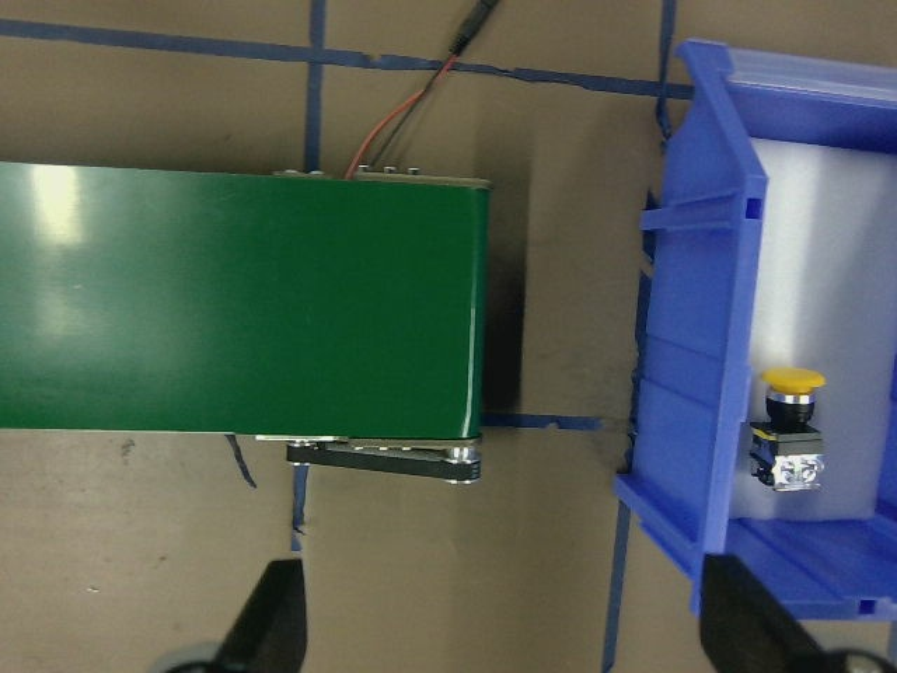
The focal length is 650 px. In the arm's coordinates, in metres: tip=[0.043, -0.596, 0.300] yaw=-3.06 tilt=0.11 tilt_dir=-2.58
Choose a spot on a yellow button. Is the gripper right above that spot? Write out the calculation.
Yellow button: pixel (786, 379)
Going straight down, the gripper lands at: (433, 410)
Gap right in the image ~ 0.237 m
Gap up in the image ~ 0.010 m
Image right, in the arm's axes = (cos(yaw), sin(yaw)) = (cos(-3.06), sin(-3.06)) = (-0.997, -0.082)
Image up, in the arm's axes = (-sin(yaw), cos(yaw)) = (0.082, -0.997)
Move = gap right * image right + gap up * image up = 0.237 * (-0.997, -0.082) + 0.010 * (0.082, -0.997) = (-0.235, -0.029) m
Target = tip + move = (0.043, -0.596) + (-0.235, -0.029) = (-0.192, -0.625) m
Length of the move = sqrt((-0.235)**2 + (-0.029)**2) = 0.237 m
Lined up (within 0.02 m)? 0.237 >= 0.02, so no
